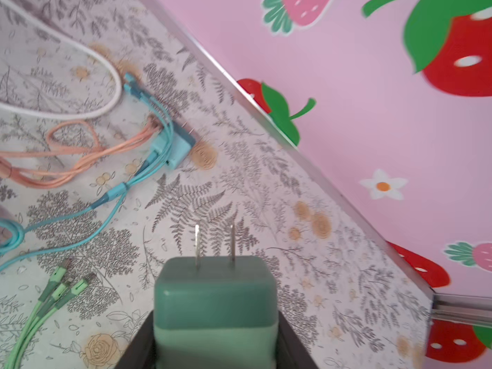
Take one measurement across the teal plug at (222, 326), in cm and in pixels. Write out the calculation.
Real size ≈ 4.0 cm
Edge pixels: (153, 326), (277, 326)
Size in the image = 277 - 153 = 124 px
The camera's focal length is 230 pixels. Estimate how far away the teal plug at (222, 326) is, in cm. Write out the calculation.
Distance from the camera = focal length * real size / size in the image = 230 * 4.0 / 124 = 7.4 cm
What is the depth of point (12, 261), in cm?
22.6
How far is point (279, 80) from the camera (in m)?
0.36
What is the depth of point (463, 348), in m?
0.40
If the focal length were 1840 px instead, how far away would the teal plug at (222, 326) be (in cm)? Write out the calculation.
Distance from the camera = focal length * real size / size in the image = 1840 * 4.0 / 124 = 59.4 cm
